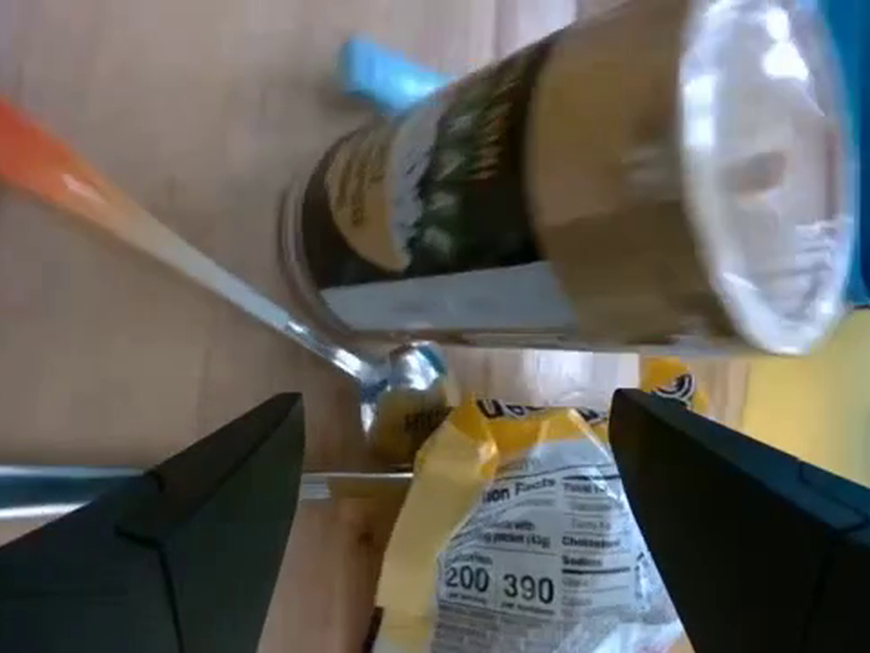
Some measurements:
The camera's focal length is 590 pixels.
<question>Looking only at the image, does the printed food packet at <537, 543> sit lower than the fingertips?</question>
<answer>Yes</answer>
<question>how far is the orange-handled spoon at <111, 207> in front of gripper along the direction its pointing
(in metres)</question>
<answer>0.033</answer>
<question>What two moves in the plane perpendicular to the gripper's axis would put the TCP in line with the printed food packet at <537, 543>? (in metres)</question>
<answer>0.018 right, 0.042 down</answer>
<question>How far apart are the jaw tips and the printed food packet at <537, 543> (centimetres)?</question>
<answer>4.8</answer>
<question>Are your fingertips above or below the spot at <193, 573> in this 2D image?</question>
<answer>Above</answer>
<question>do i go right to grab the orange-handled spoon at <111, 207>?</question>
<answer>No</answer>
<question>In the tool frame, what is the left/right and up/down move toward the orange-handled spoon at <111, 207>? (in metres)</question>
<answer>0.077 left, 0.034 up</answer>
